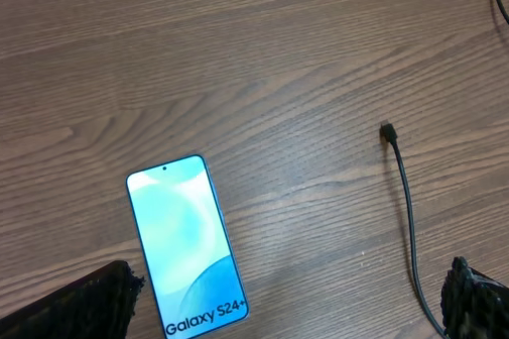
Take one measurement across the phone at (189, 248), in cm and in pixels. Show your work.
Real size ≈ 7.4 cm
Opposite edges: (145, 261), (227, 237)
Apparent size = √((227 - 145)² + (261 - 237)²) = 85 px
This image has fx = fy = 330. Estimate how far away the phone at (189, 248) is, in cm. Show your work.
Depth = focal length × real size / apparent size = 330 × 7.4 / 85 = 28.7 cm
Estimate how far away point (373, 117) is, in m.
0.358
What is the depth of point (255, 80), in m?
0.349
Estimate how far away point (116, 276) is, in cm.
8.7
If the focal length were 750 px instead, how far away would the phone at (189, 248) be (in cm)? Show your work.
Depth = focal length × real size / apparent size = 750 × 7.4 / 85 = 65.3 cm
